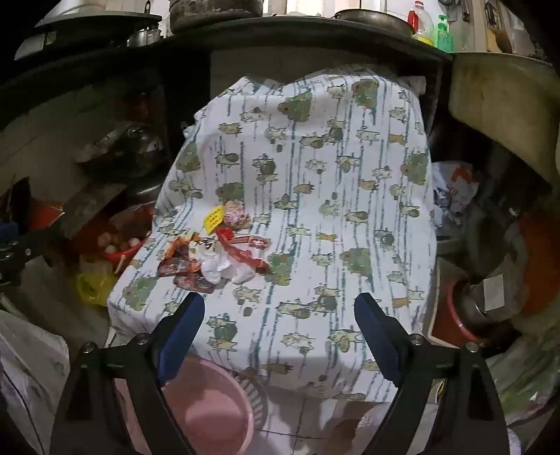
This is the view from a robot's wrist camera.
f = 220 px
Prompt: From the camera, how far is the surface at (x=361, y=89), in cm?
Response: 35.2

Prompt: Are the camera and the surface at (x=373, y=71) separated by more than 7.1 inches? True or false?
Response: true

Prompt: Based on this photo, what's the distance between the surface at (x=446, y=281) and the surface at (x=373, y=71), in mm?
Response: 593

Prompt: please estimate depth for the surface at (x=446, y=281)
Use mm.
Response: 472

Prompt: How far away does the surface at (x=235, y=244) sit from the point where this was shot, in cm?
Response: 40.8

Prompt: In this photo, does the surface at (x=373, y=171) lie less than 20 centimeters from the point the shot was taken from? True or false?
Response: false

